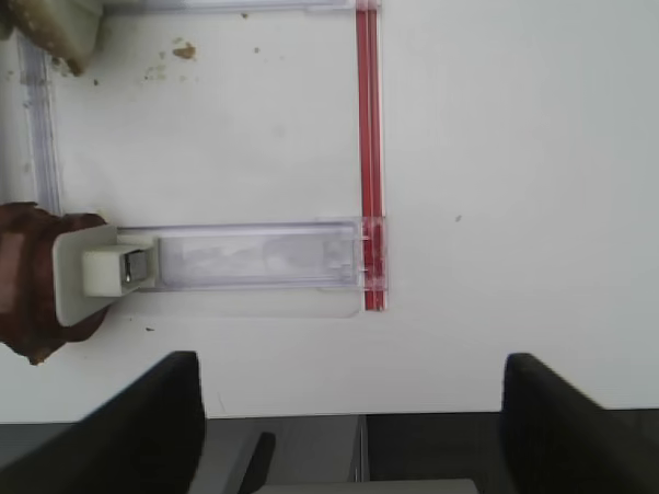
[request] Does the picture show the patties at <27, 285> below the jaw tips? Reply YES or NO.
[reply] NO
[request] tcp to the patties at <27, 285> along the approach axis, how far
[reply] 3.9 in
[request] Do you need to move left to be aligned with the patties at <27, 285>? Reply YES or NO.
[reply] YES
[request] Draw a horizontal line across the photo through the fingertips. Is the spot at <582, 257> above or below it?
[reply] above
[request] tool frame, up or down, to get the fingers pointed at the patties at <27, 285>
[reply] down
